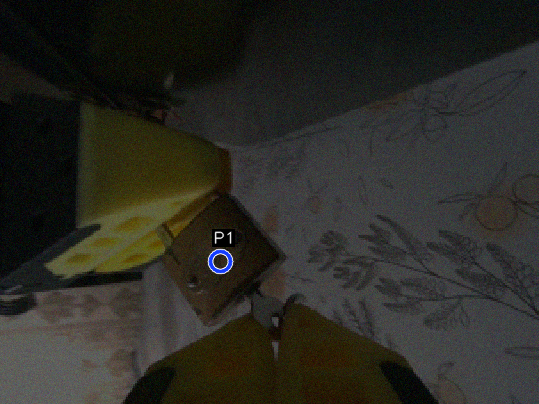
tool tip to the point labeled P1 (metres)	0.025
